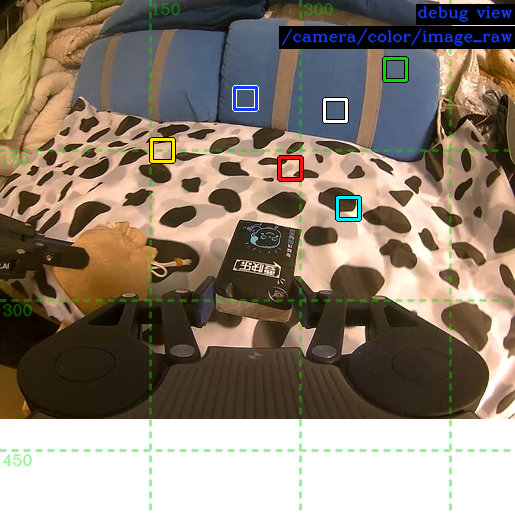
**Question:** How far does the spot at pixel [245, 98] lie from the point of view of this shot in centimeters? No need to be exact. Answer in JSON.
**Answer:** {"answer_cm": 58}

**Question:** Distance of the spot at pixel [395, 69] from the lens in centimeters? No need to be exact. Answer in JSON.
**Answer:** {"answer_cm": 42}

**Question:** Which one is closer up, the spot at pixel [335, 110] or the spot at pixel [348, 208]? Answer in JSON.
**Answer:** {"answer": "spot at pixel [348, 208]"}

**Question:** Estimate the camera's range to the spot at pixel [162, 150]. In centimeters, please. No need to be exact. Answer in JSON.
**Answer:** {"answer_cm": 51}

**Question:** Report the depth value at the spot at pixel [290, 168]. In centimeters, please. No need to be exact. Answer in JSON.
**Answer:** {"answer_cm": 50}

